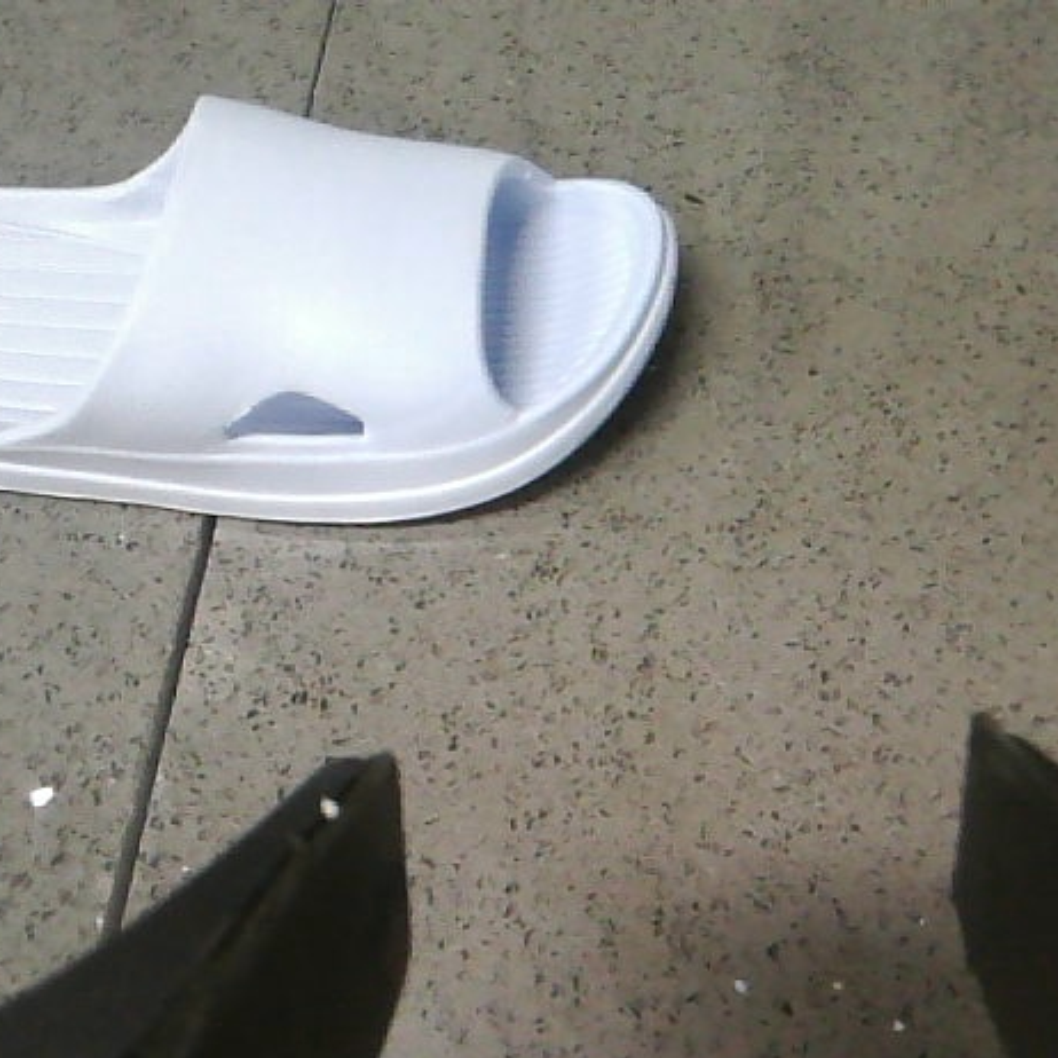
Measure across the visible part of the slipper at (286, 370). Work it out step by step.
True size: about 9.9 cm
Edge pixels: (270, 517), (315, 121)
Size in the image = sqrt((315 - 270)^2 + (517 - 121)^2) = 399 px
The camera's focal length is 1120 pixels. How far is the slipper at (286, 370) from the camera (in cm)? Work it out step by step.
Depth = focal length * true size / size in the image = 1120 * 9.9 / 399 = 27.8 cm
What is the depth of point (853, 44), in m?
0.382
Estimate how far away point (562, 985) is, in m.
0.227
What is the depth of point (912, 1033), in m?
0.222
